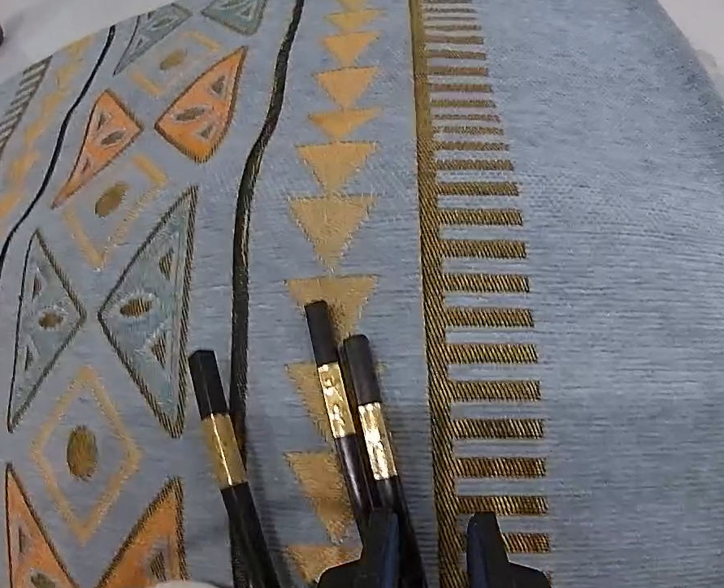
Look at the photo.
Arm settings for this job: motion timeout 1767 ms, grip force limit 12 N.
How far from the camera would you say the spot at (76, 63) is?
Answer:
26.6 cm
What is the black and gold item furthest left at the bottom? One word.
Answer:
Chopstick
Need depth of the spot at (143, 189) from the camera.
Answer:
18.7 cm
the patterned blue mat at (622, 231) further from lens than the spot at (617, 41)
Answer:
No
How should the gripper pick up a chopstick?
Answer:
Close gently across its thin shaft
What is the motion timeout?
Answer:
1767 ms
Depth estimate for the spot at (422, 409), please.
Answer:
13.4 cm
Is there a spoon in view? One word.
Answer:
No
